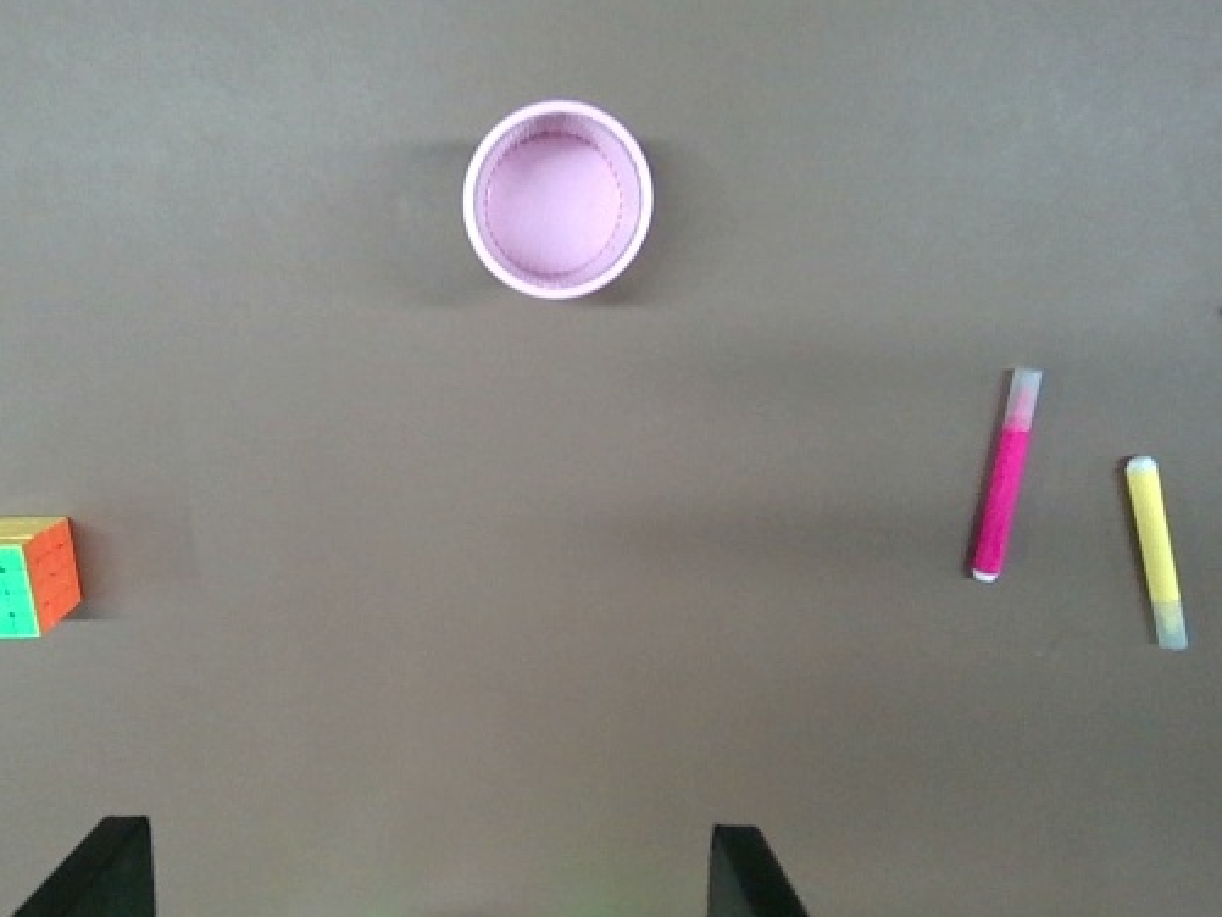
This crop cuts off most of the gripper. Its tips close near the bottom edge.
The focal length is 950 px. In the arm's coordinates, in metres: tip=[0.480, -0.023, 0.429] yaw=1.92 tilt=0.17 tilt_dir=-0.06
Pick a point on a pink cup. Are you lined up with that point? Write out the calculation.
Pink cup: at (476, 203)
Where the gripper would land: (518, 457)
Gap right in the picture: about -0.015 m
Gap up in the picture: about 0.143 m
Picture right, in the arm's axes = (cos(yaw), sin(yaw)) = (cos(1.92), sin(1.92)) = (-0.342, 0.940)
Picture up, in the arm's axes = (-sin(yaw), cos(yaw)) = (-0.940, -0.342)
Move = gap right * picture right + gap up * picture up = -0.015 * (-0.342, 0.940) + 0.143 * (-0.940, -0.342) = (-0.129, -0.063) m
New position = tip + move = (0.480, -0.023) + (-0.129, -0.063) = (0.351, -0.086) m
Distance to move = sqrt((-0.129)^2 + (-0.063)^2) = 0.144 m
Lined up (within 0.02 m)? 0.144 >= 0.02, so no
